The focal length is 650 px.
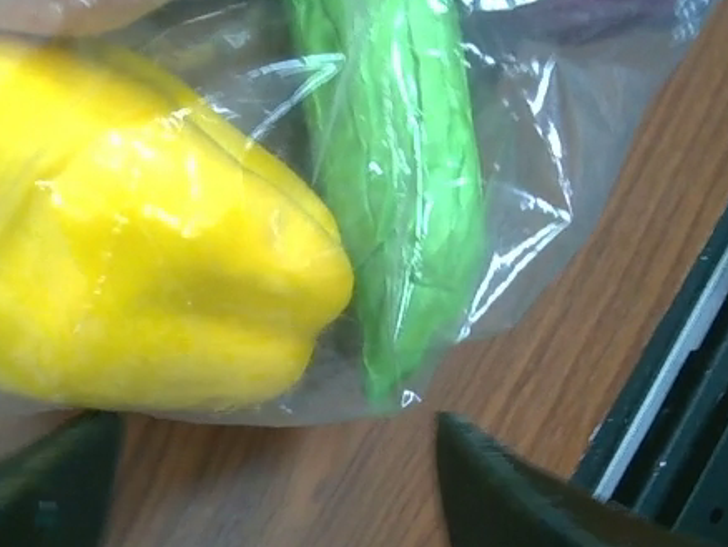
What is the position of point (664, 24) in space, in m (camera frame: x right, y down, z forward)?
(0.104, -0.086, 0.240)

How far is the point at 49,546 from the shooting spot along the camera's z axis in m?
0.100

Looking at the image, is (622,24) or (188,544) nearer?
(188,544)

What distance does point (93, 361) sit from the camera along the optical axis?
0.129 meters

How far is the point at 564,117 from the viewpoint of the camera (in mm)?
225

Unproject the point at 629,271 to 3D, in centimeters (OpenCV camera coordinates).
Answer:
(9.4, 0.0, 23.9)

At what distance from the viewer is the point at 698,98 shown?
24.8 cm

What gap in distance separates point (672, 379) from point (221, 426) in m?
0.173

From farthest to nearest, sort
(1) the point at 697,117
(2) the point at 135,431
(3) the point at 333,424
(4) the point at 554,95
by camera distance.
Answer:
(1) the point at 697,117 → (4) the point at 554,95 → (3) the point at 333,424 → (2) the point at 135,431

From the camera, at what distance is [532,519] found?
3.43 inches

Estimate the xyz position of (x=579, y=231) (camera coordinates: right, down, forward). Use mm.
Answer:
(74, -14, 231)

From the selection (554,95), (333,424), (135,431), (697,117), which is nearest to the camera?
(135,431)

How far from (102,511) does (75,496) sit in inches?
0.76

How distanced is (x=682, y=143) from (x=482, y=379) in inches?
4.52

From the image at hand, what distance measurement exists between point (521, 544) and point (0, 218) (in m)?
0.111

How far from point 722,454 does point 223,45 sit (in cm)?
23.1

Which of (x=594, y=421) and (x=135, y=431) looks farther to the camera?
(x=594, y=421)

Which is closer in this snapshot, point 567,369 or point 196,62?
point 196,62

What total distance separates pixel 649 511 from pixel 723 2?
18.8 centimetres

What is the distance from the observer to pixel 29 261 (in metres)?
0.124

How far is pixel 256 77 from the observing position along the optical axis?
0.192 metres

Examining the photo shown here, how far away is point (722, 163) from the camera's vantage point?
25.3 centimetres

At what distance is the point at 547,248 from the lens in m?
0.226
